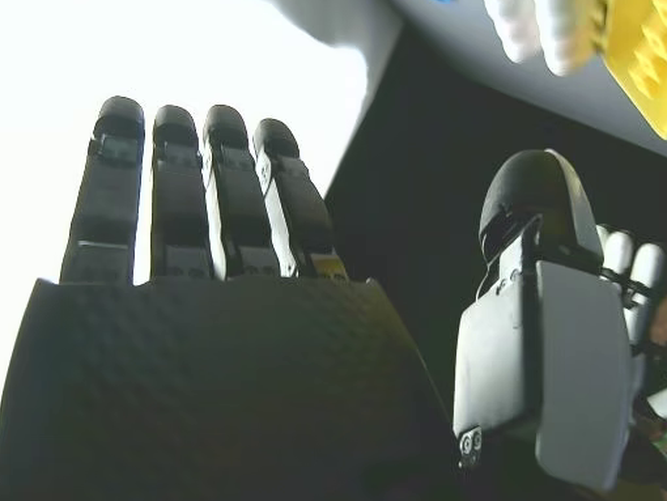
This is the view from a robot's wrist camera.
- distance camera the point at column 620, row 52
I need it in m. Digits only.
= 0.320
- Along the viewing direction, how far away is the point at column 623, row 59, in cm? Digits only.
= 32.5
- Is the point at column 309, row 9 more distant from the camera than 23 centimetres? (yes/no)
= yes
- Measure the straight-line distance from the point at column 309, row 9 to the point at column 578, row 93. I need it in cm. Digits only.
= 39.4
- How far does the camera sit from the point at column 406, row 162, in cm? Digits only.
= 77.1
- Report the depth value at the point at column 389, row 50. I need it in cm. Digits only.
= 68.8
